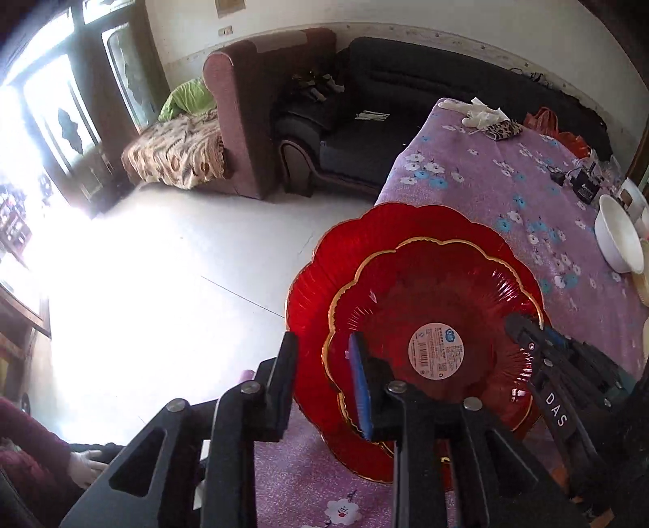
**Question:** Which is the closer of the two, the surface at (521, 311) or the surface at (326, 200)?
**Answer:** the surface at (521, 311)

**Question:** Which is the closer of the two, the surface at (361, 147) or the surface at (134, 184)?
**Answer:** the surface at (361, 147)

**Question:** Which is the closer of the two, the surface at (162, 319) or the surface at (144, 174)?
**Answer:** the surface at (162, 319)

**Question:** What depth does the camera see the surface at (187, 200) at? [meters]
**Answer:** 1.52 m

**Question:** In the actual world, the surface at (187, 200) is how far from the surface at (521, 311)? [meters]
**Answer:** 1.85 m

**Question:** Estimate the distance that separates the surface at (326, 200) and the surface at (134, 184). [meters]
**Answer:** 1.87 m

